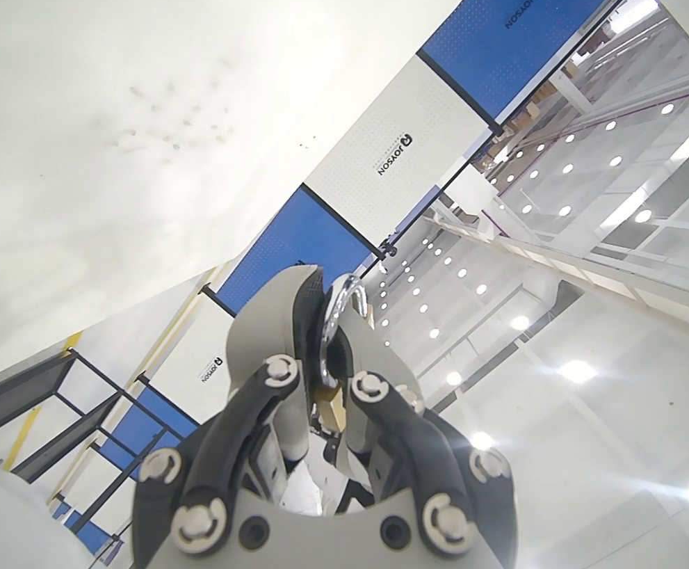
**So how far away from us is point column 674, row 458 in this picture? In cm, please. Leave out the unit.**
551

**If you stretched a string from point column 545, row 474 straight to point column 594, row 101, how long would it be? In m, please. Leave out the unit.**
10.98

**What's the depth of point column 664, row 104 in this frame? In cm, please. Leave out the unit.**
836

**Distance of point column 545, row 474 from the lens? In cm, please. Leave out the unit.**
701

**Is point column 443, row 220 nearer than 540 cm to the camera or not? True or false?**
False

